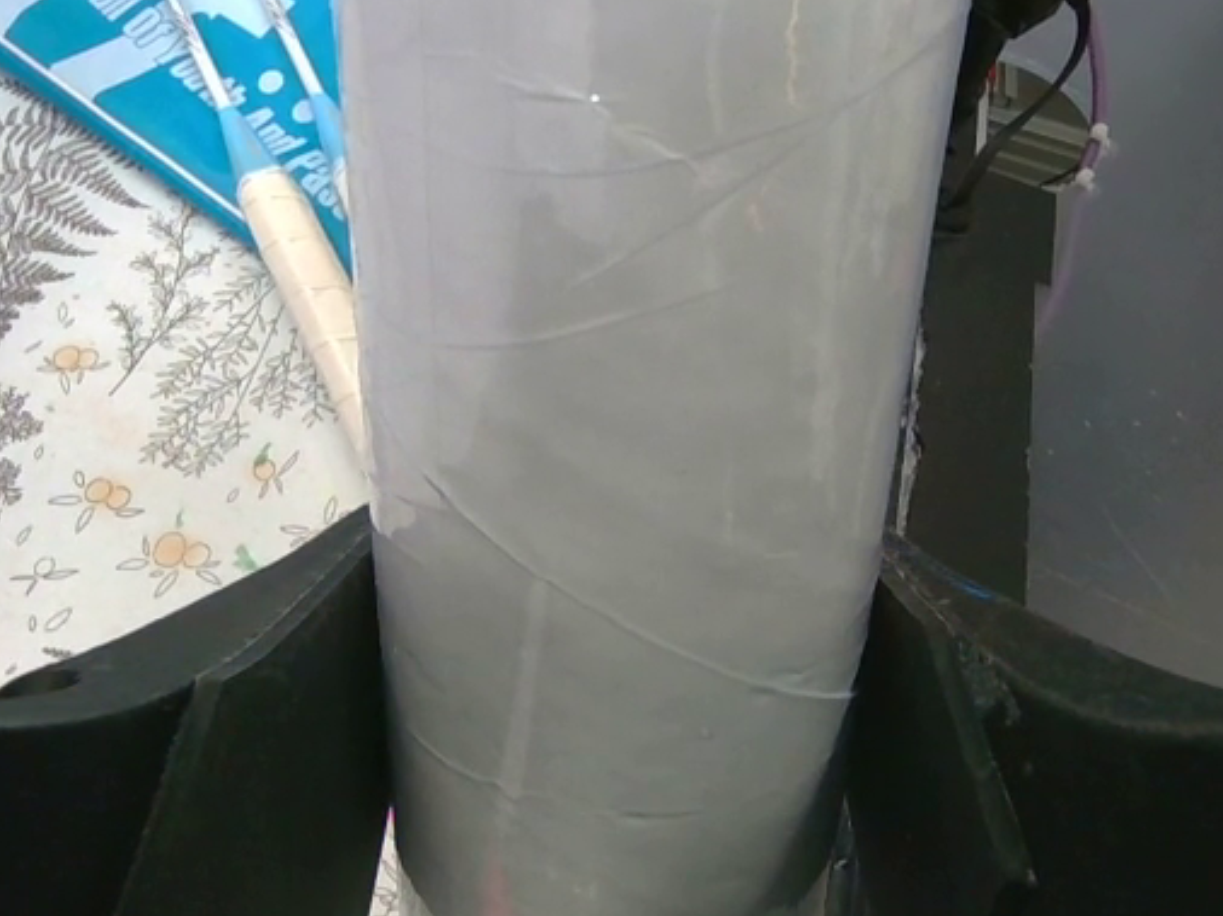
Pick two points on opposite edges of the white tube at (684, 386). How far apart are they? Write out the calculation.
True size ~ 5.1 cm
Edge pixels: (368, 386), (902, 386)
Size in the image = 902 - 368 = 534 px
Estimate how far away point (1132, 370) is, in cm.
44.9
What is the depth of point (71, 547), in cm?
33.5
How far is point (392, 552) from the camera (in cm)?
9.9
